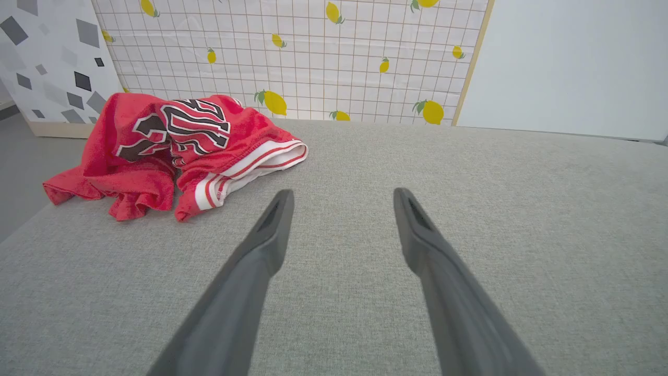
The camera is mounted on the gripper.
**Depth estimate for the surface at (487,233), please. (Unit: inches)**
9.4 in.

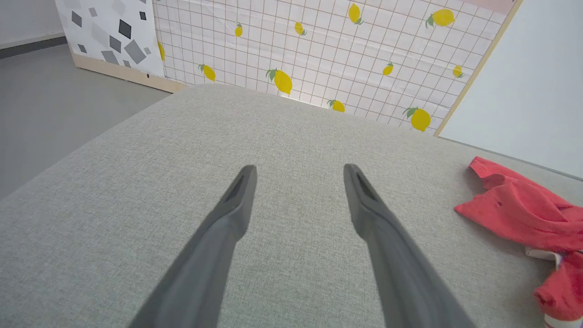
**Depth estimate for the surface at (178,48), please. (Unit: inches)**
37.1 in.

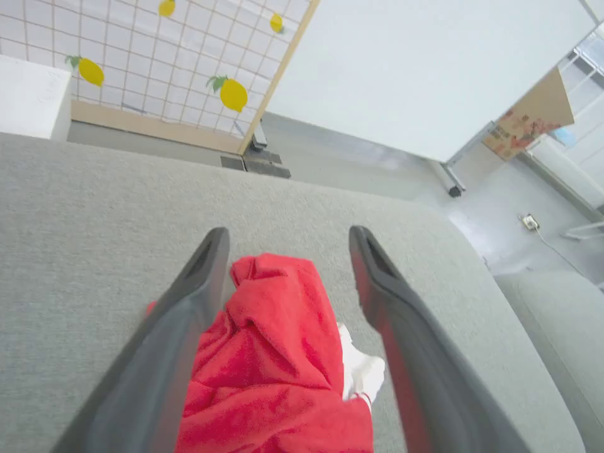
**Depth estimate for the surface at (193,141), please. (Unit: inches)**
34.8 in.

